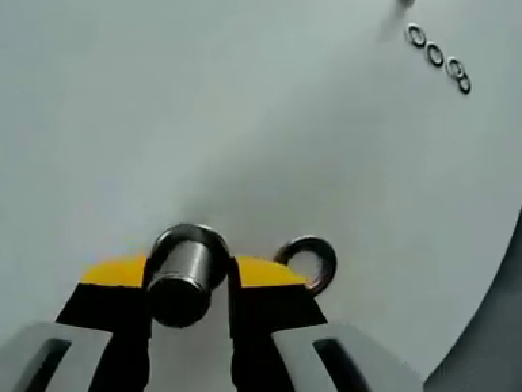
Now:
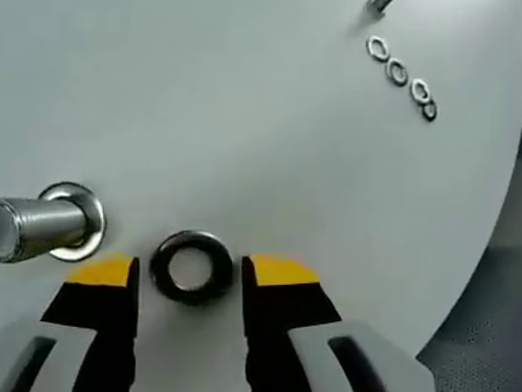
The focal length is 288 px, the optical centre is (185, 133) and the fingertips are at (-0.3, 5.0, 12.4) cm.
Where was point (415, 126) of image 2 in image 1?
[455, 102]
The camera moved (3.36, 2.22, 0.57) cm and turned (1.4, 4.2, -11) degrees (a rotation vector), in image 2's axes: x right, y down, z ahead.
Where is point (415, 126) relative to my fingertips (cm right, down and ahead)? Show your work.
Same point in image 1: (455, 102)
Lens distortion: too large to triangulate
Depth: about 14.7 cm
Right of the camera: about 15.4 cm
Down from the camera: about -0.5 cm
From the fingertips = (right, down, depth) - fingertips = (15.4, -0.5, 14.7) - (-0.3, 5.0, 12.4) = (15.7, -5.5, 2.3) cm
Between the fingers? no
